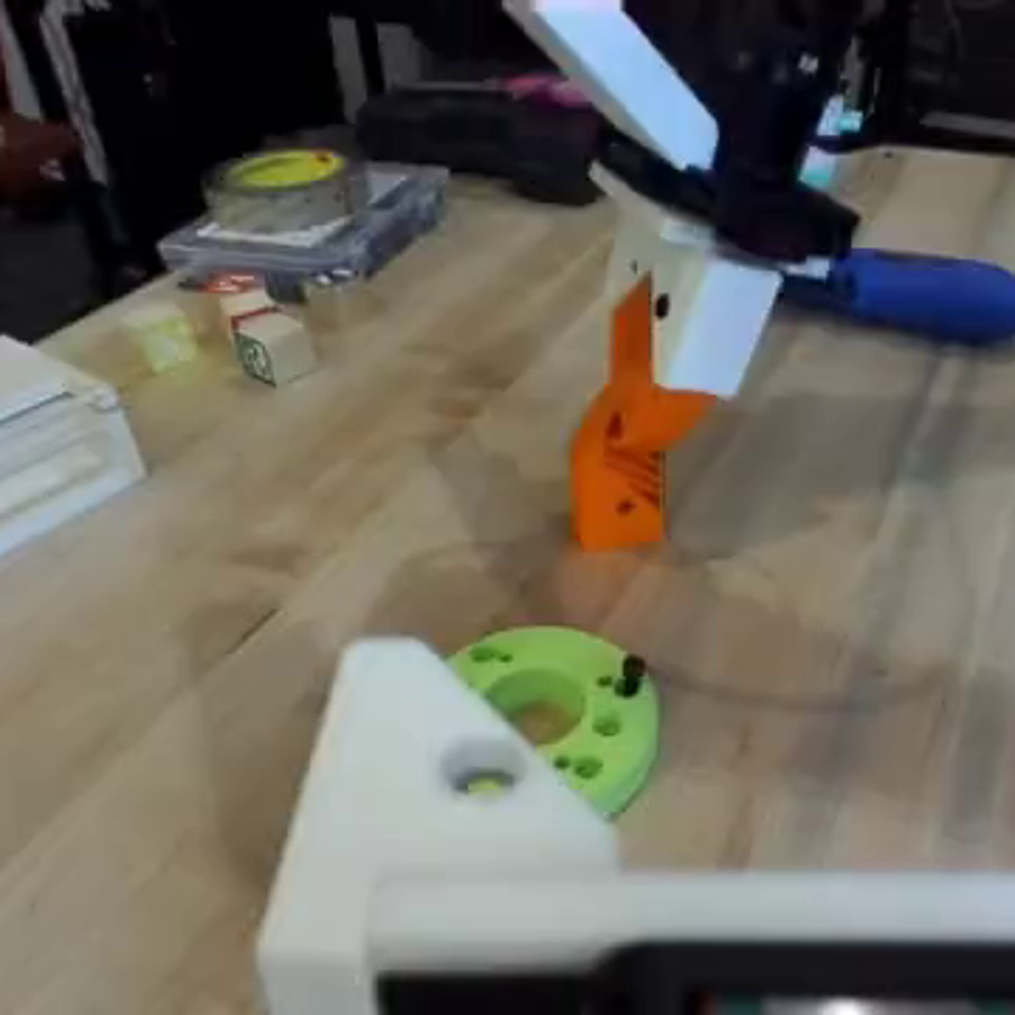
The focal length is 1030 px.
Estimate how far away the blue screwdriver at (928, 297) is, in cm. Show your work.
Physical span ≈ 4.5 cm
Edge pixels: (922, 336), (935, 258)
Apparent span = √((935 − 922)² + (336 − 258)²) = 79 px
Distance from the camera = focal length × physical span / apparent span = 1030 × 4.5 / 79 = 58.7 cm
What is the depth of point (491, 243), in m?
0.768
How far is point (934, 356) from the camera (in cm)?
60.3
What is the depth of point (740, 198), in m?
0.344
